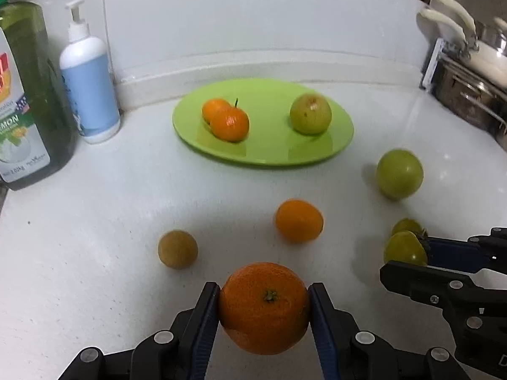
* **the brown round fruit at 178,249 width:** 0.028 meters
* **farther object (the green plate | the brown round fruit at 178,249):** the green plate
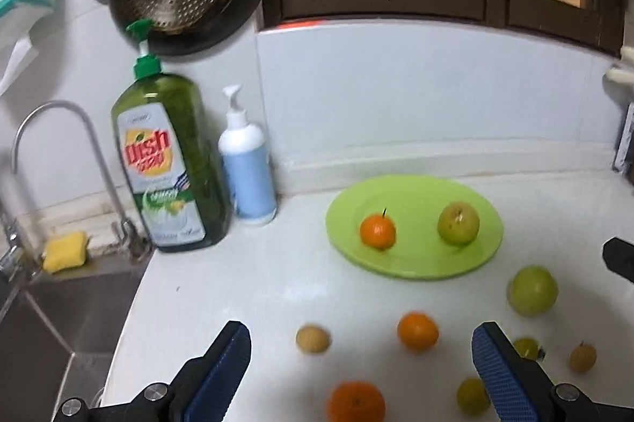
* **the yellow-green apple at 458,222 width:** 0.050 meters
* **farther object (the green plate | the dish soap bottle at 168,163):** the green plate
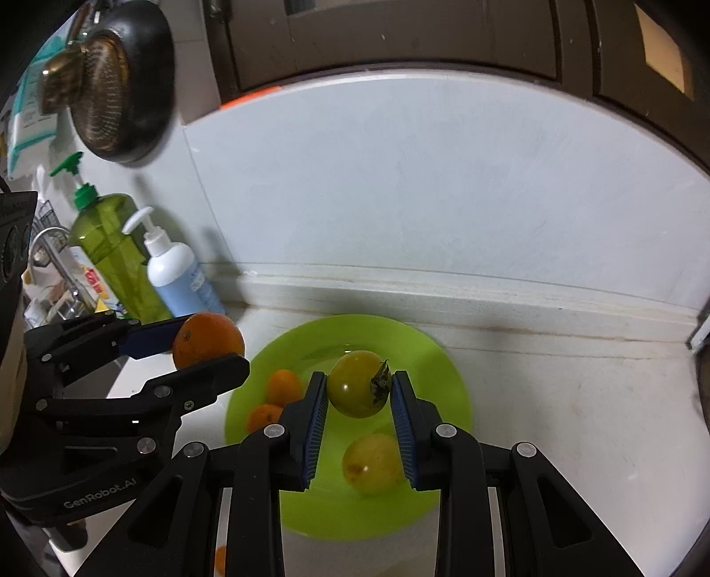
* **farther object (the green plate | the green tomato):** the green plate
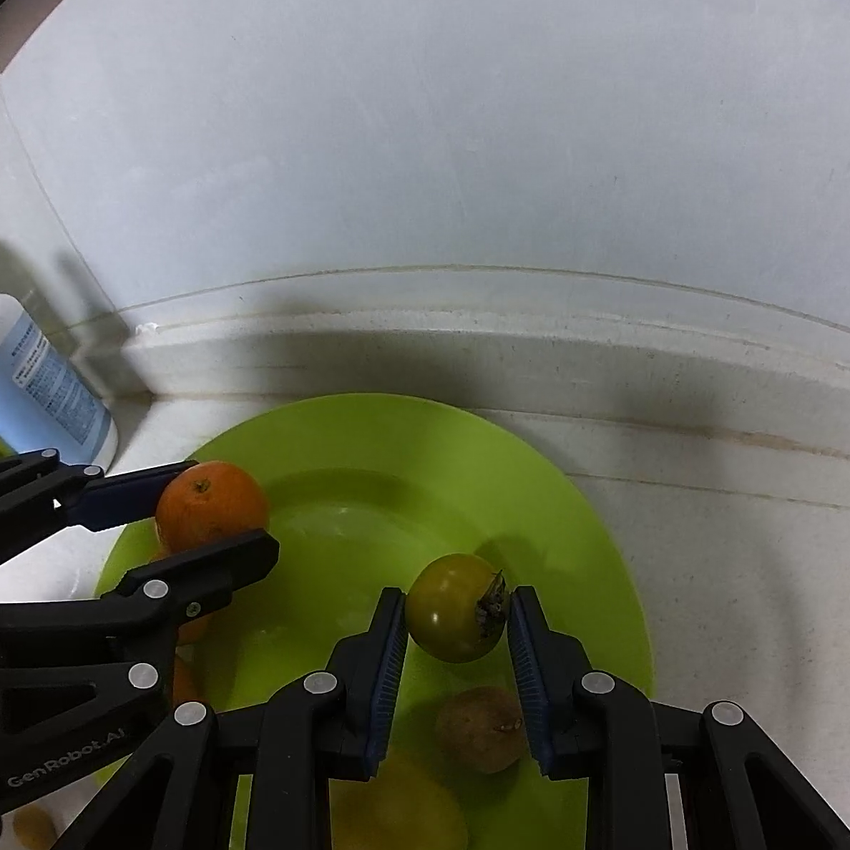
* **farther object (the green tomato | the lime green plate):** the lime green plate
